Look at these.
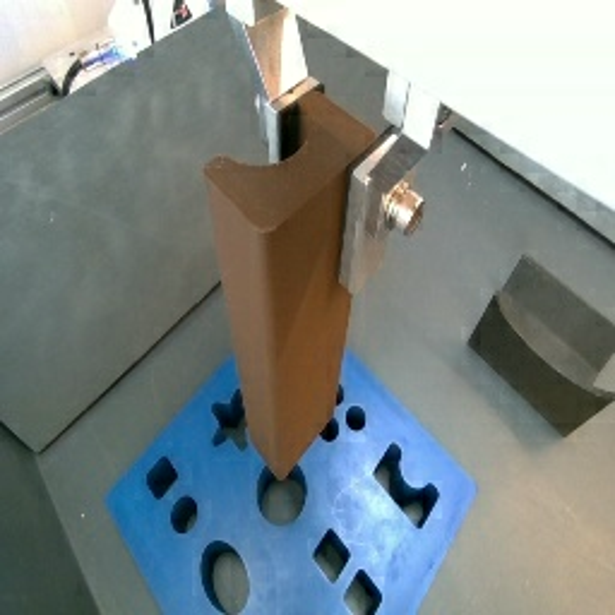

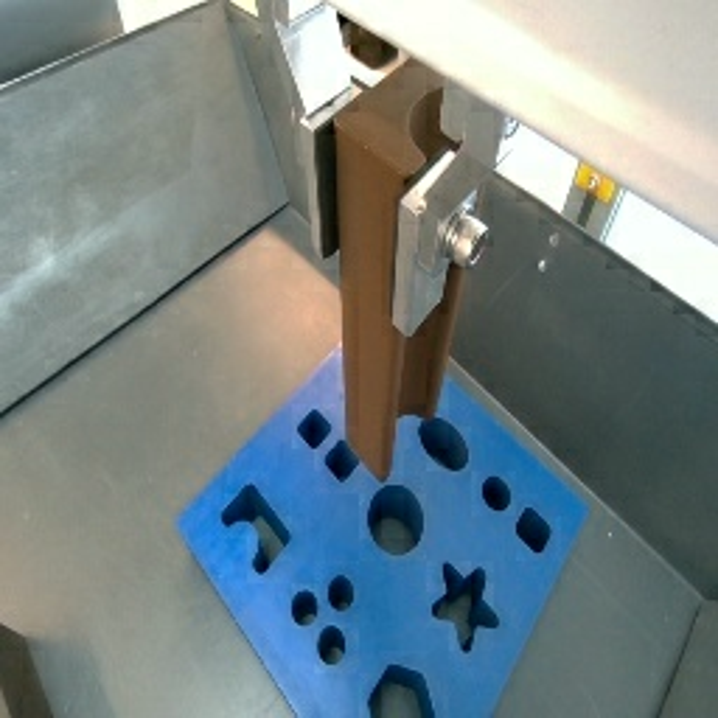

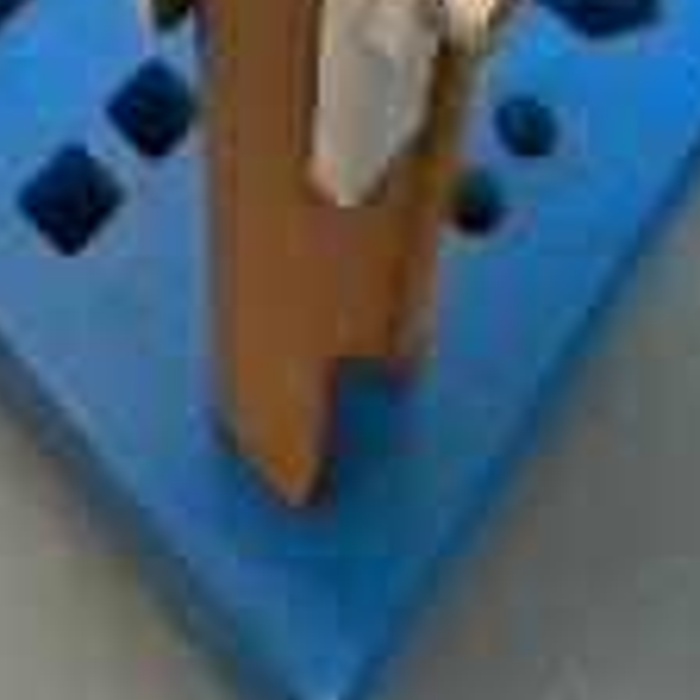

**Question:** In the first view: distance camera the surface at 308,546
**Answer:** 30.2 cm

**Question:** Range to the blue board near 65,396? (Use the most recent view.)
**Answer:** 23.3 cm

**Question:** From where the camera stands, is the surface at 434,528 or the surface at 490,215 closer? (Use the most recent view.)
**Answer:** the surface at 434,528

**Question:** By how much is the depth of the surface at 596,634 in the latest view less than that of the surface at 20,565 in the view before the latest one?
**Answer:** 8.4 cm

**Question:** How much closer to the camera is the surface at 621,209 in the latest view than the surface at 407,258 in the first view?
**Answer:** 21.3 cm

